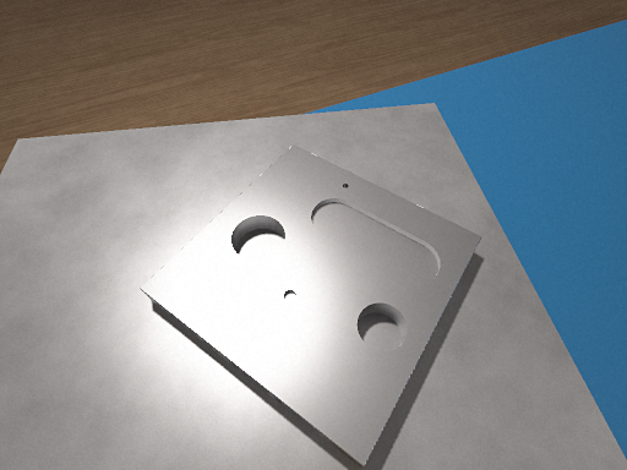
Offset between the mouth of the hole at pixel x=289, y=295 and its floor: 0.5 centimetres
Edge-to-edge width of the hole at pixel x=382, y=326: 3.5 centimetres
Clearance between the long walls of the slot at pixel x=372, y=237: 4.2 centimetres
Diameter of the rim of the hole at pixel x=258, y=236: 4.4 centimetres
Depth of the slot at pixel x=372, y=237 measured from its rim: 0.5 centimetres
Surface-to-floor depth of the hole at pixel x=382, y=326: 2.0 centimetres
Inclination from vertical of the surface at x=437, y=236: 90 deg
